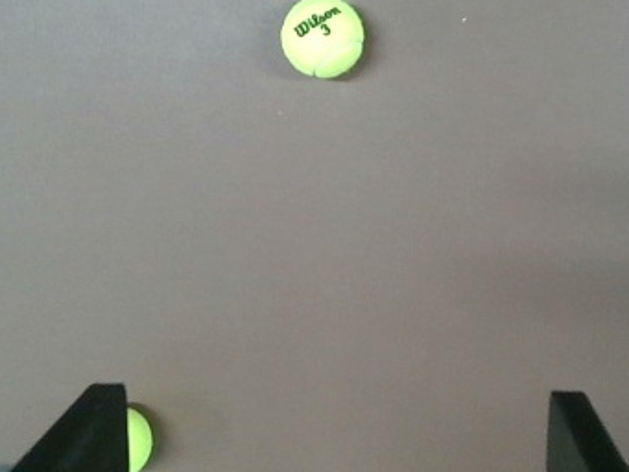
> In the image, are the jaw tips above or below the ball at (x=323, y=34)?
below
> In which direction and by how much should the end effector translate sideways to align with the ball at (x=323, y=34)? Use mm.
39 to the left
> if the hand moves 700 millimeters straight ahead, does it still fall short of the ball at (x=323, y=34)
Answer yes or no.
no
